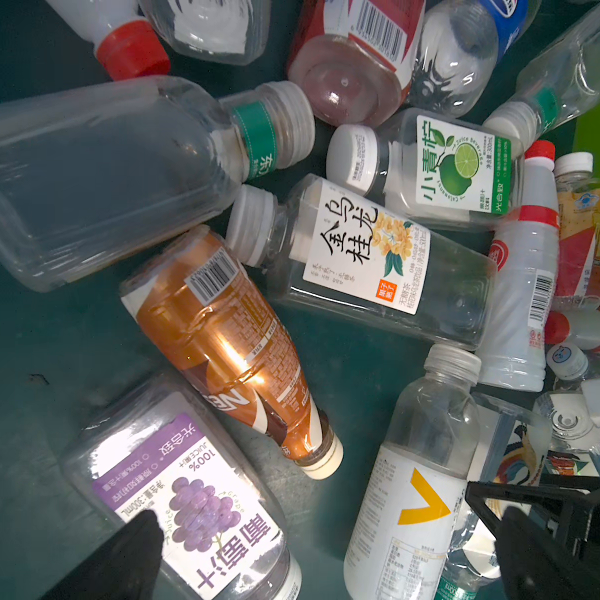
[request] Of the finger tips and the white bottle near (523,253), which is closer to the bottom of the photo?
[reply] the finger tips
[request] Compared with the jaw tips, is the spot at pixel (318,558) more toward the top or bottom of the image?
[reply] bottom
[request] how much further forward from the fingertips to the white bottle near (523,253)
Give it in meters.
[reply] approx. 0.197 meters
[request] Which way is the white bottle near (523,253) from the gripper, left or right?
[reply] right
